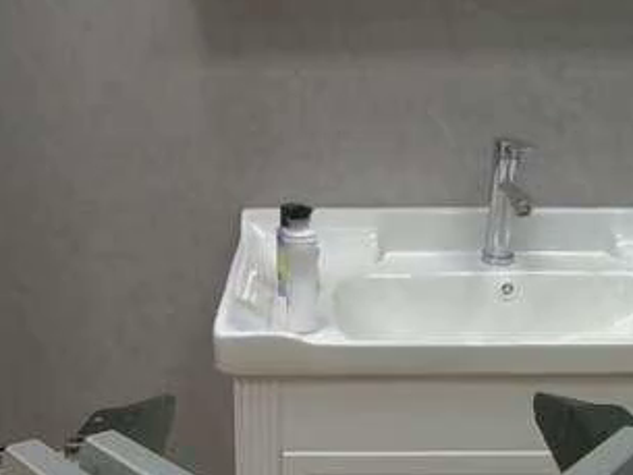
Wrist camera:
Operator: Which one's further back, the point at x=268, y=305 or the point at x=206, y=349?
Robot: the point at x=206, y=349
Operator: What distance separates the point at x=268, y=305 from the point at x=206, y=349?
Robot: about 0.36 m
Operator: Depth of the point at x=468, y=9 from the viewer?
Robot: about 1.22 m
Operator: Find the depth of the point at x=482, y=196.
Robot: about 1.30 m
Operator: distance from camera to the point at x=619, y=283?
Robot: about 1.20 m
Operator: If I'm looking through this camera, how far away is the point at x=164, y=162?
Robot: about 1.27 m
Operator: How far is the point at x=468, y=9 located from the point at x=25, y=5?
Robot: about 0.66 m
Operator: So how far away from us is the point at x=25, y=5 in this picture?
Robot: about 1.21 m
